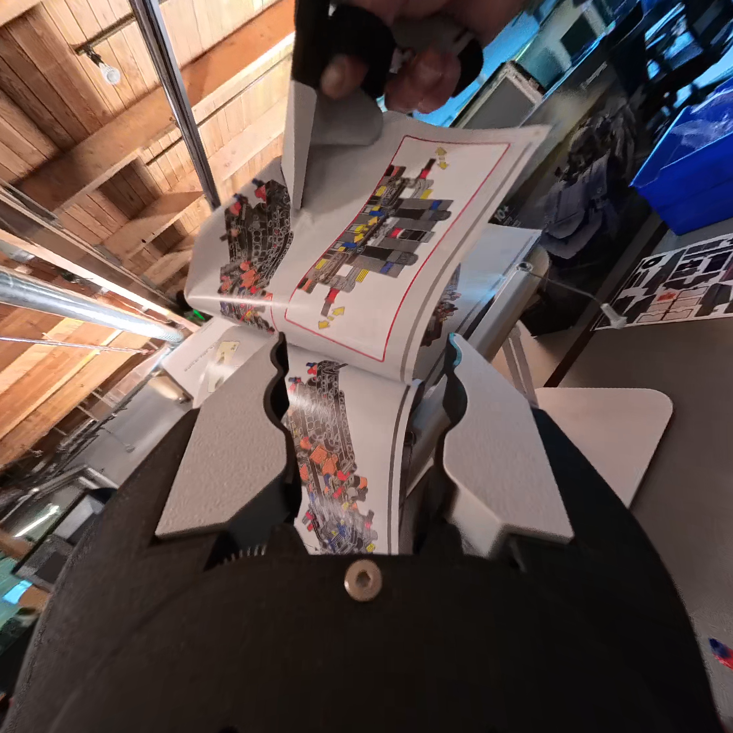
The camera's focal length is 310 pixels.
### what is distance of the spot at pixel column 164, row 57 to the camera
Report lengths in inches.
84.3 inches

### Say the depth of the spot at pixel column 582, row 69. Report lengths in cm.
47.6 centimetres

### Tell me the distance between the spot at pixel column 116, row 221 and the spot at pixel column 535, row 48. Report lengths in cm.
668.7 centimetres

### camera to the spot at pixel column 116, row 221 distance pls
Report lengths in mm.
3605 millimetres

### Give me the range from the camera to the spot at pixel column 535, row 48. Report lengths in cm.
490.2 centimetres

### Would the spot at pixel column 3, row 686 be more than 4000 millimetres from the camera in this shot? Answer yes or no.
no

